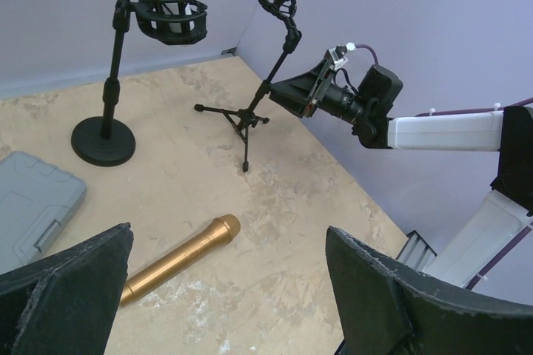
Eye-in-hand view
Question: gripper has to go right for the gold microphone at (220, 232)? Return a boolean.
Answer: False

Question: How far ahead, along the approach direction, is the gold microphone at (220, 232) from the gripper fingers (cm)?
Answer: 21.5 cm.

